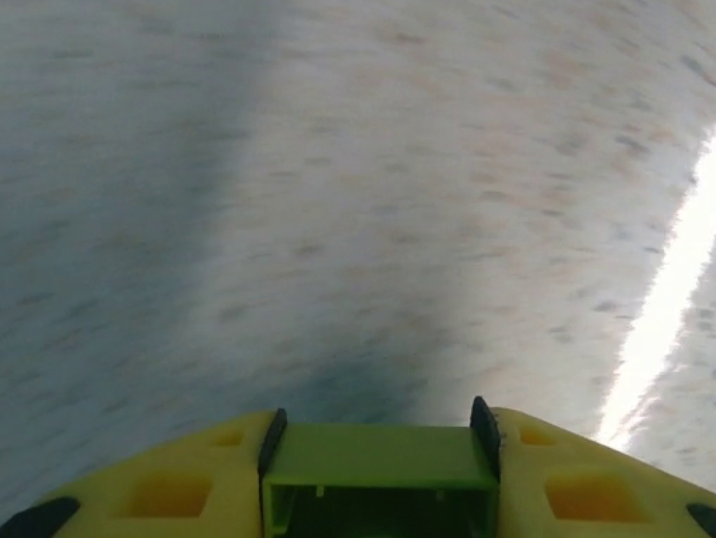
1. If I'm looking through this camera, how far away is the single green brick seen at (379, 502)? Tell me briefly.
The single green brick seen at (379, 502) has a depth from the camera of 80 mm.
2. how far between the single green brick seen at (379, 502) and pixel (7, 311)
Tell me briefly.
The straight-line distance between the single green brick seen at (379, 502) and pixel (7, 311) is 109 mm.
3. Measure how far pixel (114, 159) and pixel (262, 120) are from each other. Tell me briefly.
The distance of pixel (114, 159) from pixel (262, 120) is about 37 mm.
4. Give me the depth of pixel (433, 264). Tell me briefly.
Measured from the camera, pixel (433, 264) is 127 mm away.
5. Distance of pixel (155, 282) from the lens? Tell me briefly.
From where the picture was taken, pixel (155, 282) is about 133 mm away.
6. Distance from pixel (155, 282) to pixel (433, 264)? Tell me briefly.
The actual distance between pixel (433, 264) and pixel (155, 282) is close to 67 mm.
